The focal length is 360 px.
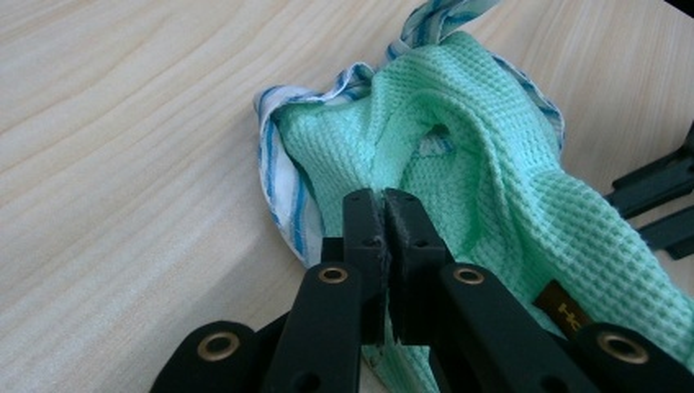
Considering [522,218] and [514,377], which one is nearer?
[514,377]

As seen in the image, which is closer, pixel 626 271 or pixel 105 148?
pixel 626 271

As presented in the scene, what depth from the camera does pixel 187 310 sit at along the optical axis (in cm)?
11.4

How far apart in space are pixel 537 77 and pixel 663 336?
0.18 m

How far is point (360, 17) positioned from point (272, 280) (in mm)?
154

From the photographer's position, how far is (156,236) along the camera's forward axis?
12.1 cm

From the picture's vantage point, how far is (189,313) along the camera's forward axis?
0.371 feet

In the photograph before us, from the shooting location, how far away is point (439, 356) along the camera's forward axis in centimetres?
7.1

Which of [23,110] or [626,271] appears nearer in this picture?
[626,271]

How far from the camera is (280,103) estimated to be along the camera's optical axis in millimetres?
123

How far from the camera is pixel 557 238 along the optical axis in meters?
0.09

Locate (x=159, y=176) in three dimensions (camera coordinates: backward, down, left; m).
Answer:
(-0.131, -0.008, 0.069)

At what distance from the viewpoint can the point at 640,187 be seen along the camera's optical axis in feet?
0.43

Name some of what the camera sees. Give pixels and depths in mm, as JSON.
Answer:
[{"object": "green cloth", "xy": [491, 154], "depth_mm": 103}, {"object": "striped cloth", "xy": [274, 154], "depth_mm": 126}]

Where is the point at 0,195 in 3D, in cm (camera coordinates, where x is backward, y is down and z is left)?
(-11.5, 0.0, 11.3)

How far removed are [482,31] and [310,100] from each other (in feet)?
0.49

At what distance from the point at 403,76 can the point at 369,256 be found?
0.279ft

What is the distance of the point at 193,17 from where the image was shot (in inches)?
6.68
